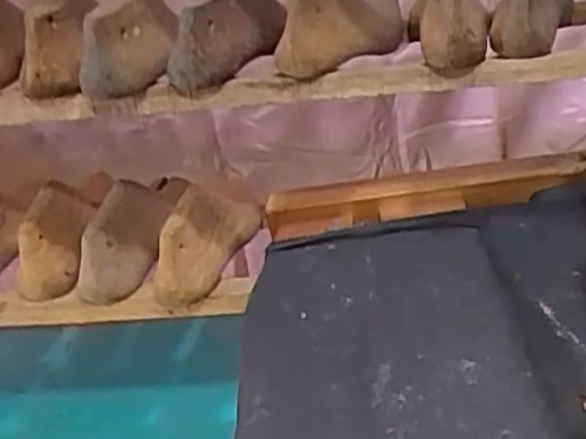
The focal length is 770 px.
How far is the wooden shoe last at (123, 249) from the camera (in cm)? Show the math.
Edge pixels: (134, 181), (100, 304)
Physical span: about 13.1 cm
Span in pixels = sqrt((134 - 100)^2 + (304 - 181)^2) = 128 px
Distance from the camera = focal length * physical span / span in pixels = 770 * 13.1 / 128 = 78.8 cm
